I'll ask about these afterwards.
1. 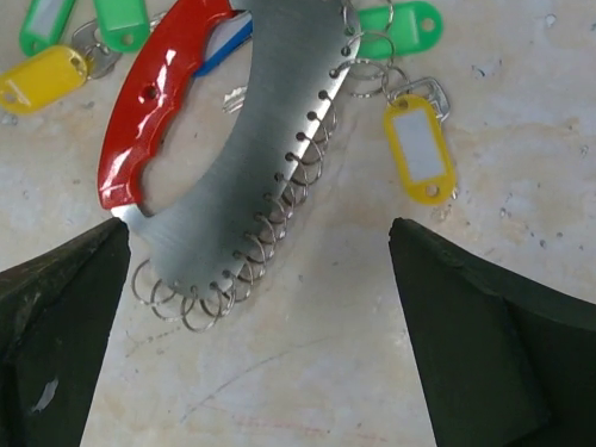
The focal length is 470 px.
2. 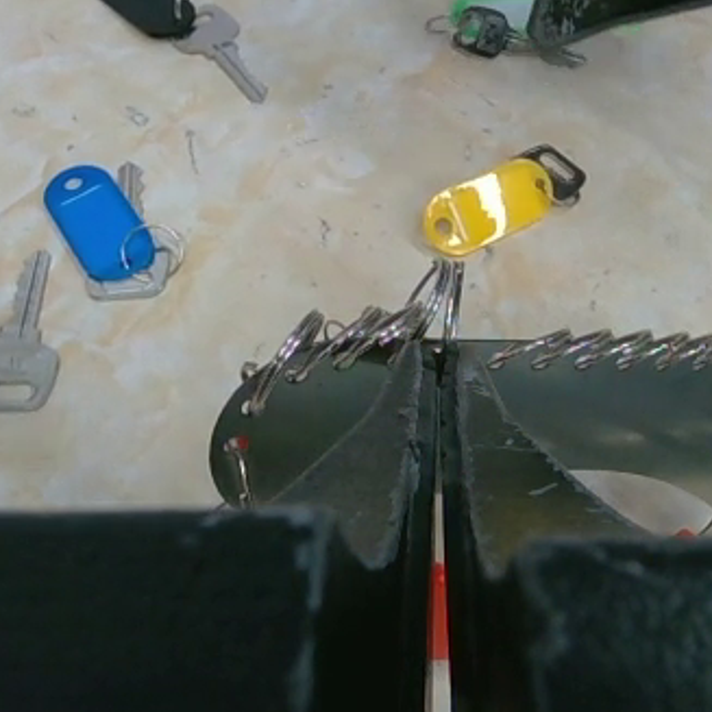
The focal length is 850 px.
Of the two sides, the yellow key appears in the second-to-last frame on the right.
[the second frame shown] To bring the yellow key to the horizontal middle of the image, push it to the left.
